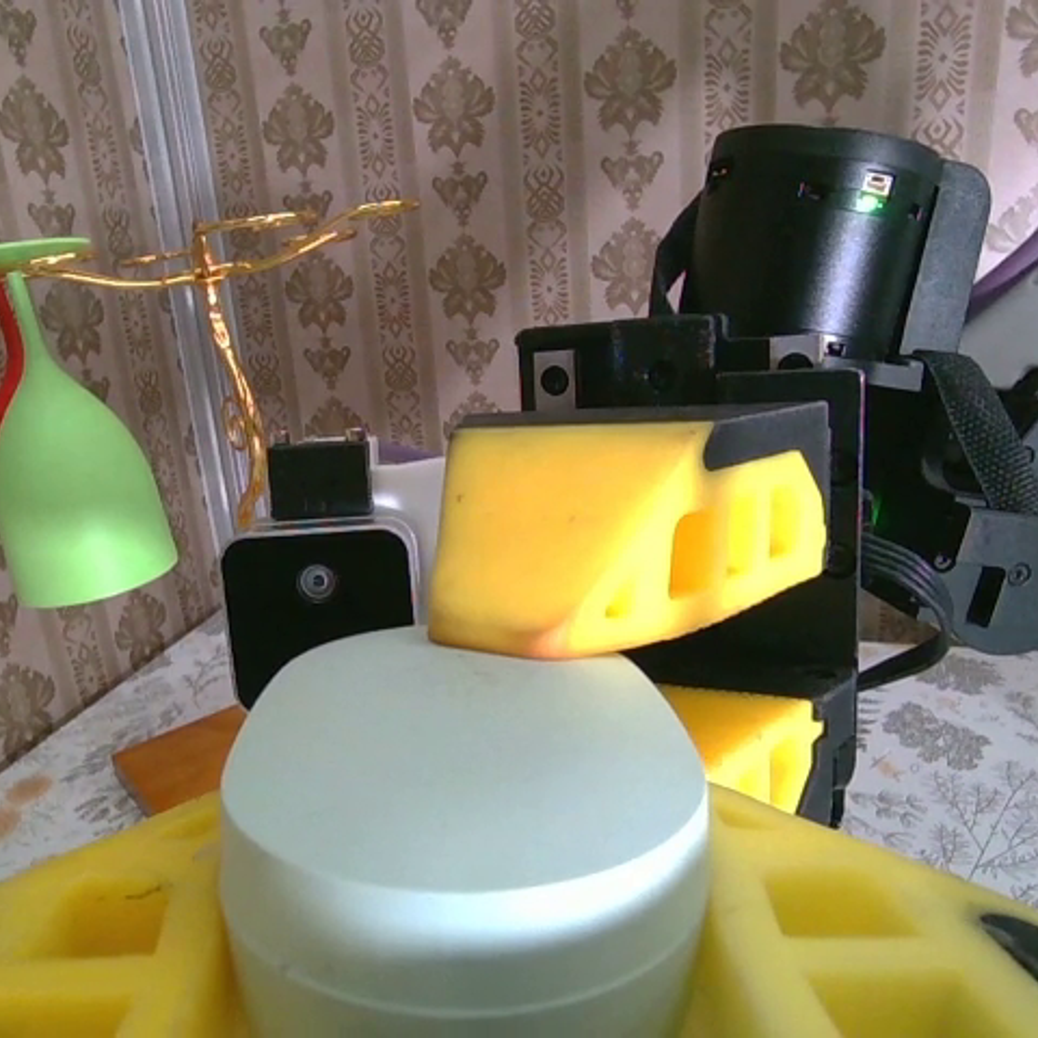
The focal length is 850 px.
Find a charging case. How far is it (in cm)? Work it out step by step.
Position in the image: (468, 833)
Edges: (223, 832), (708, 832)
Apparent span = 708 - 223 = 485 px
True span ≈ 3.6 cm
Distance = focal length × true span / apparent span = 850 × 3.6 / 485 = 6.3 cm
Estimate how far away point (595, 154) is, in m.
0.660
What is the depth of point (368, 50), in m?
0.689
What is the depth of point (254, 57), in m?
0.719
